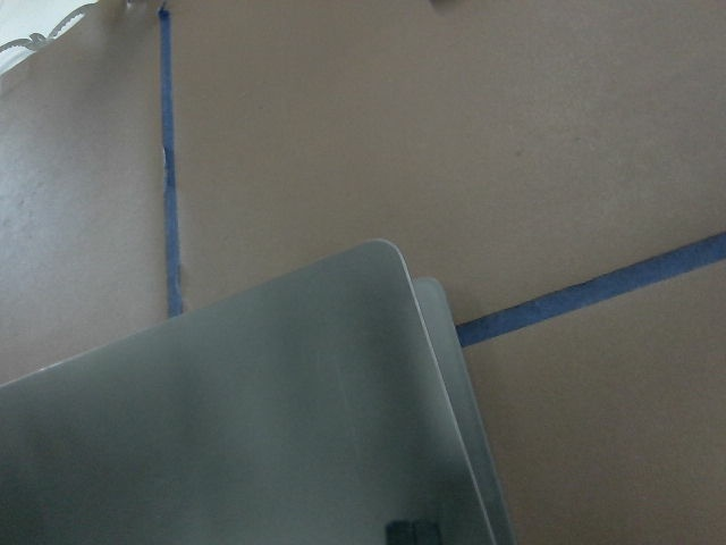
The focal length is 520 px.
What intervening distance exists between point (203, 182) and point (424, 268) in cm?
16.6

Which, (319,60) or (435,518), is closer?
(435,518)

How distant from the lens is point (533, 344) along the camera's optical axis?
21.3cm

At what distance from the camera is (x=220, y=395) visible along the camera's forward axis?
223 mm

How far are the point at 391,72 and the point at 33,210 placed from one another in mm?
295

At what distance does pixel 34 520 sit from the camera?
236 mm

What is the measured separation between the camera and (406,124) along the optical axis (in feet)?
0.931

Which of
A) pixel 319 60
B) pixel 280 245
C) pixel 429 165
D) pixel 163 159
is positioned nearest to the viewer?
pixel 429 165

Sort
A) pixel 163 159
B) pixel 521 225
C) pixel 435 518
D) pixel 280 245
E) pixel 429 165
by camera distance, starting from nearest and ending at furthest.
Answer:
pixel 435 518 → pixel 521 225 → pixel 429 165 → pixel 280 245 → pixel 163 159

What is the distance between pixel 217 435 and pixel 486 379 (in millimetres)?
114

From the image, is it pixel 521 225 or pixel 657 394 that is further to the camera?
pixel 521 225

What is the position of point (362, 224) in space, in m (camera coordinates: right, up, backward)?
(-0.001, 0.024, -0.271)

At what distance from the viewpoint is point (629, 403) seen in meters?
0.192

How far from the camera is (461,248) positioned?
0.243 metres

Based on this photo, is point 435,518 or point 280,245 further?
point 280,245

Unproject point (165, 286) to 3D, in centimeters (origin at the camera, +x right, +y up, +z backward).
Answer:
(-11.8, -0.9, -31.2)

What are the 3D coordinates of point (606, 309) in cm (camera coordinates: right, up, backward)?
(9.5, -1.5, -20.7)

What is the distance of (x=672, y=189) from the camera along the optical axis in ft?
0.702

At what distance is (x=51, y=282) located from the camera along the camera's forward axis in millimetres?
358

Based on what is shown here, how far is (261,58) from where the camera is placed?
0.356 meters

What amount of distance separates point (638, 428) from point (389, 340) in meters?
0.095

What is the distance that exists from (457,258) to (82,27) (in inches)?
17.49

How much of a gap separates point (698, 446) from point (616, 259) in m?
0.074
